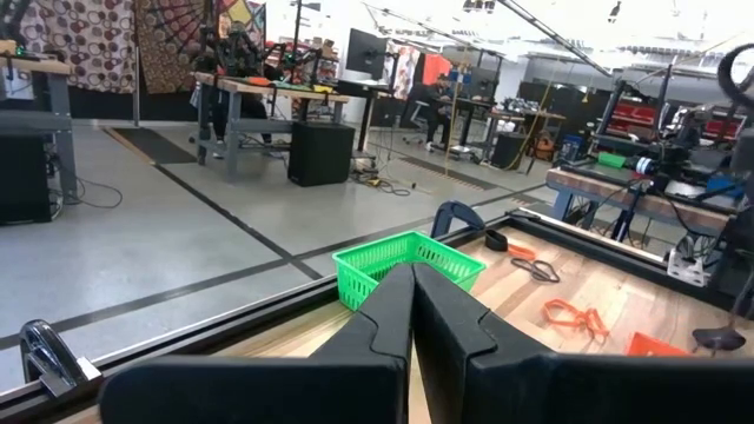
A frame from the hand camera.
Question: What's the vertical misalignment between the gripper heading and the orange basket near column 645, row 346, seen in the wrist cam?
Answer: 184 mm down

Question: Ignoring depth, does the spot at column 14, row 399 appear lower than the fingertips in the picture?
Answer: yes

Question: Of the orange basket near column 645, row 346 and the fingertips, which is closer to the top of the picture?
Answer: the fingertips

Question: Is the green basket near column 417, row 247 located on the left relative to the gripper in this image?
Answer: no

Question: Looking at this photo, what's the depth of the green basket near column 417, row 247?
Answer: ~501 mm

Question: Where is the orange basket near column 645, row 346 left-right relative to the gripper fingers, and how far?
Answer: 240 mm right

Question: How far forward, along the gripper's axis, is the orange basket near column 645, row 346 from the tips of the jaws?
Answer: ~198 mm

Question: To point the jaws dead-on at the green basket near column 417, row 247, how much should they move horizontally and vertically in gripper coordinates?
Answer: 38 mm right, 156 mm down

